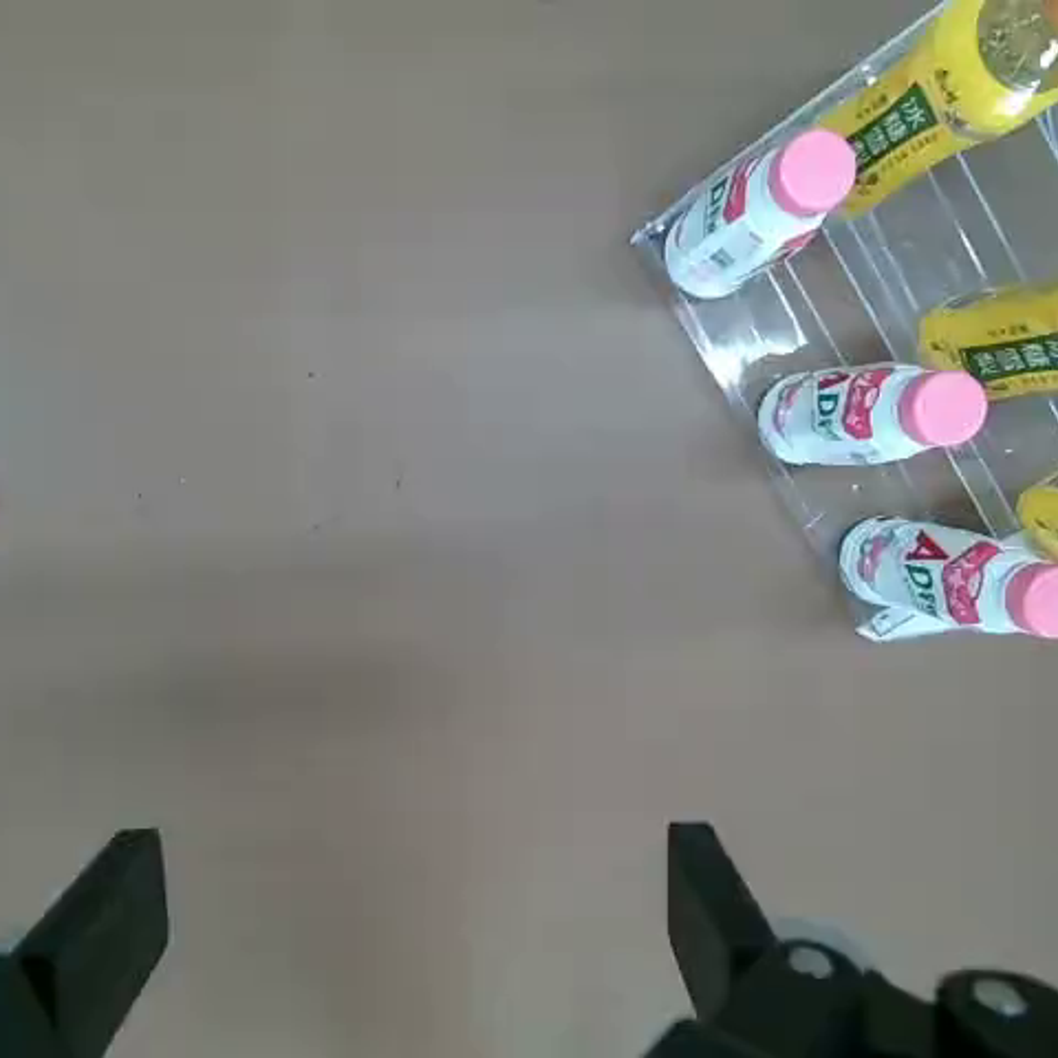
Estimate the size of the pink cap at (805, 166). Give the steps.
True span ≈ 4.0 cm
Edge pixels: (785, 146), (841, 202)
Apparent span = √((841 − 785)² + (202 − 146)²) = 79 px
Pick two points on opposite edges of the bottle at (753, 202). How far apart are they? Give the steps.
True span ≈ 5.7 cm
Edge pixels: (732, 169), (787, 254)
Apparent span = √((787 − 732)² + (254 − 169)²) = 101 px
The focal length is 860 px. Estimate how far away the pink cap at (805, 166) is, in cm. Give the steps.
Depth = focal length × true span ÷ apparent span = 860 × 4.0 ÷ 79 = 43.5 cm
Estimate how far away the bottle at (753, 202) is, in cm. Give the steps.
Depth = focal length × true span ÷ apparent span = 860 × 5.7 ÷ 101 = 48.5 cm
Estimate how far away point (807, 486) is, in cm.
63.3
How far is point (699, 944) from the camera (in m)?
0.12
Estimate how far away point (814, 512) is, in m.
0.64
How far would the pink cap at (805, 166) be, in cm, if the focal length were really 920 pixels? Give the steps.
Depth = focal length × true span ÷ apparent span = 920 × 4.0 ÷ 79 = 46.6 cm
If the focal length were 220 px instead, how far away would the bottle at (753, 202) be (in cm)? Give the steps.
Depth = focal length × true span ÷ apparent span = 220 × 5.7 ÷ 101 = 12.4 cm
